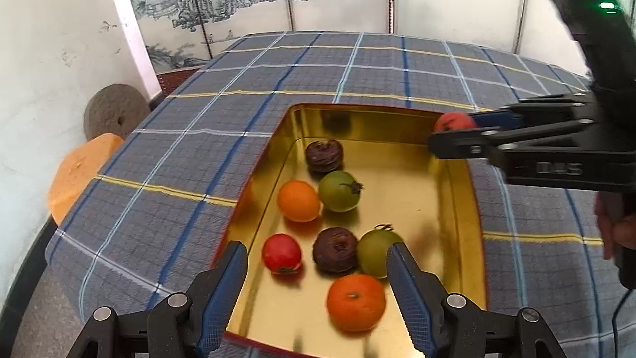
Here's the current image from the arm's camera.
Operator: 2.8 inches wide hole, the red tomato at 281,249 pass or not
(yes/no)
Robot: Yes
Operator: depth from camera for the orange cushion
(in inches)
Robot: 25.1 inches
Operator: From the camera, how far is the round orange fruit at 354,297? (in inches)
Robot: 6.2 inches
